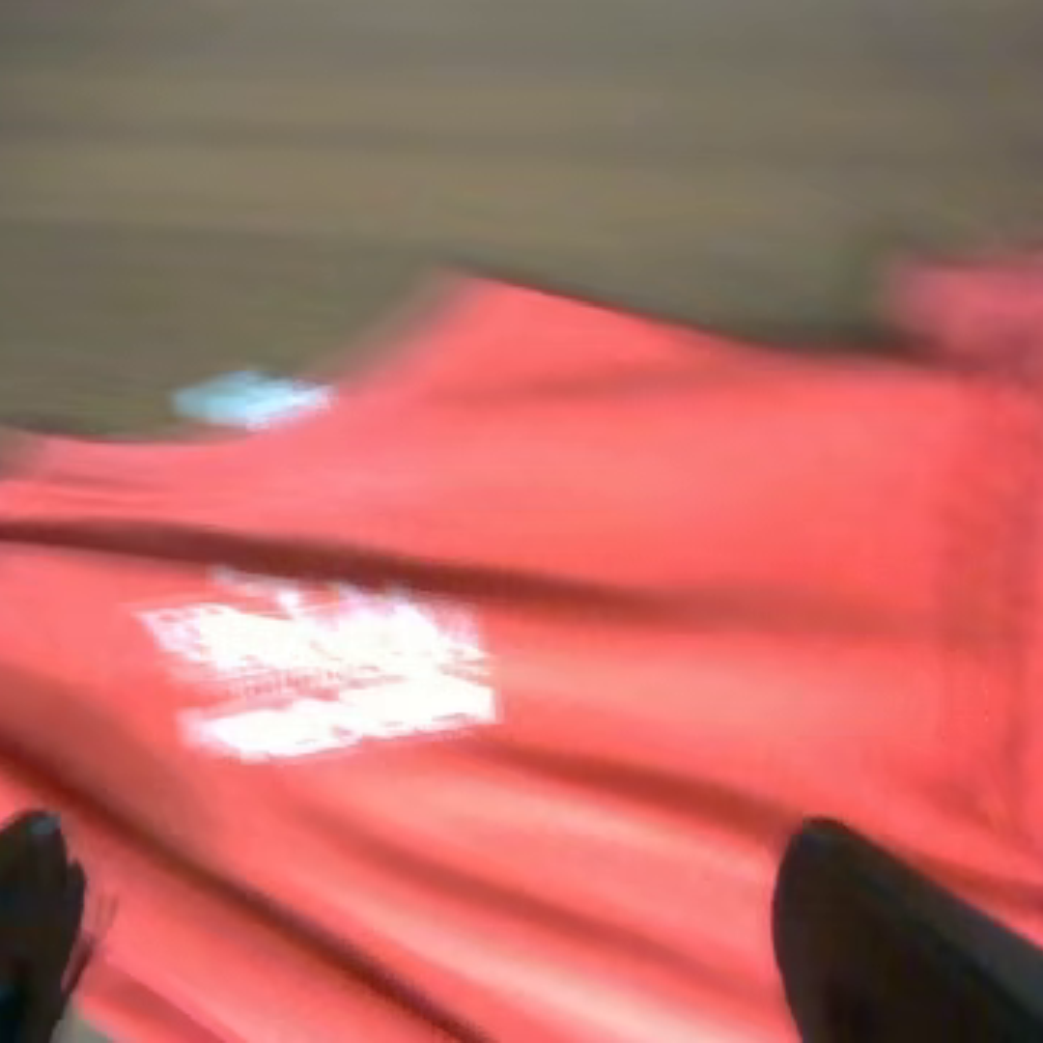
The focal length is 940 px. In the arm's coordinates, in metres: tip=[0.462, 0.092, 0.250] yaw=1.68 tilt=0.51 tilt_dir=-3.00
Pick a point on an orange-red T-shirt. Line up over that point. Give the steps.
Orange-red T-shirt: at (462, 667)
Where the gripper would land: (436, 668)
Error right in the image ≈ 0.009 m
Error up in the image ≈ 0.000 m
Image right, in the arm's axes = (cos(yaw), sin(yaw)) = (cos(1.68), sin(1.68)) = (-0.109, 0.994)
Image up, in the arm's axes = (-sin(yaw), cos(yaw)) = (-0.994, -0.109)
Move = error right × image right + error up × image up = 0.009 × (-0.109, 0.994) + 0.000 × (-0.994, -0.109) = (-0.001, 0.009) m
New position = tip + move = (0.462, 0.092) + (-0.001, 0.009) = (0.461, 0.101) m
Distance to move = √((-0.001)² + 0.009²) = 0.009 m
Lined up before the move (within 0.02 m)? 0.009 < 0.02, so yes
